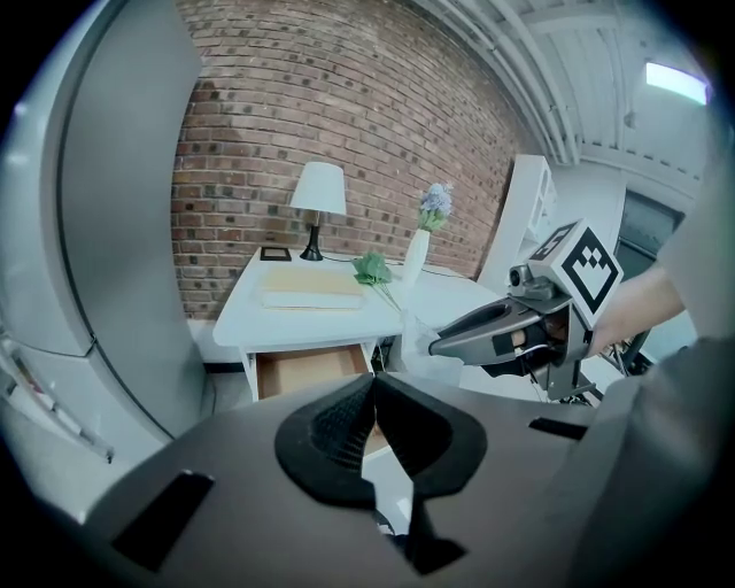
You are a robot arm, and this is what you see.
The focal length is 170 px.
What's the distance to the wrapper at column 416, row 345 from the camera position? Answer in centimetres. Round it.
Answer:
Around 16 centimetres.
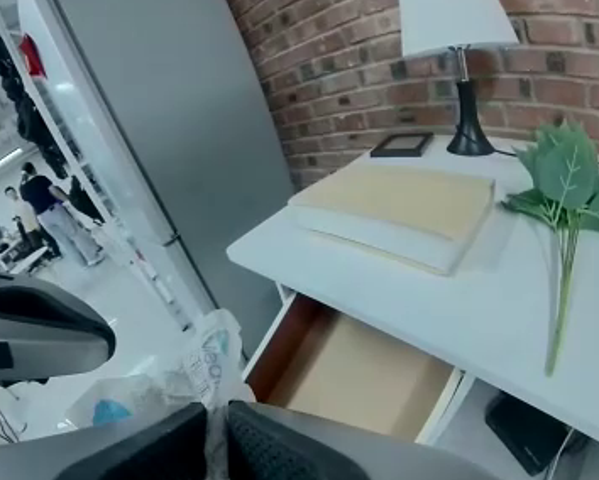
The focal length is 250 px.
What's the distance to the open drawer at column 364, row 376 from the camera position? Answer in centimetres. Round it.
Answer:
Around 42 centimetres.
